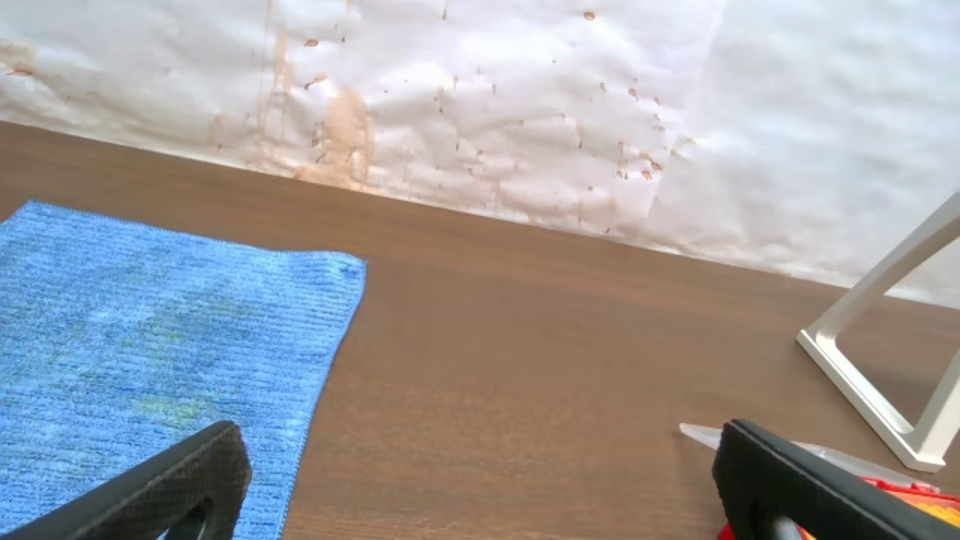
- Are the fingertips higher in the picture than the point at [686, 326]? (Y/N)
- N.
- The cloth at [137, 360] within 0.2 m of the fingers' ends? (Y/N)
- N.
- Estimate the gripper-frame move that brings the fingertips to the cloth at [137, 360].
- Left: 0.221 m, then down: 0.112 m, then forward: 0.163 m.
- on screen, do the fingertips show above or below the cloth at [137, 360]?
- Below.
